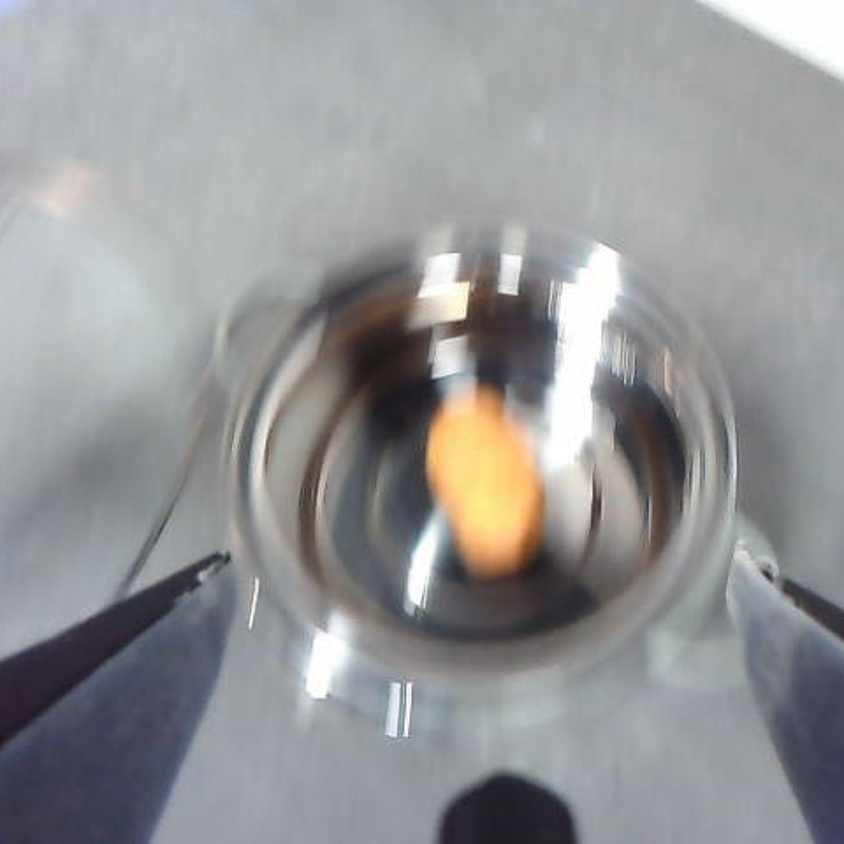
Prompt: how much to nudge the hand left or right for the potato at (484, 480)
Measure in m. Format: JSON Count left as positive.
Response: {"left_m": 0.006}

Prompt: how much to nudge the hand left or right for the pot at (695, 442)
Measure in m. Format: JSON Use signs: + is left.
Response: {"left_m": -0.093}

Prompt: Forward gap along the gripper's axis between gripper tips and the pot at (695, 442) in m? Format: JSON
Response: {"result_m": 0.226}

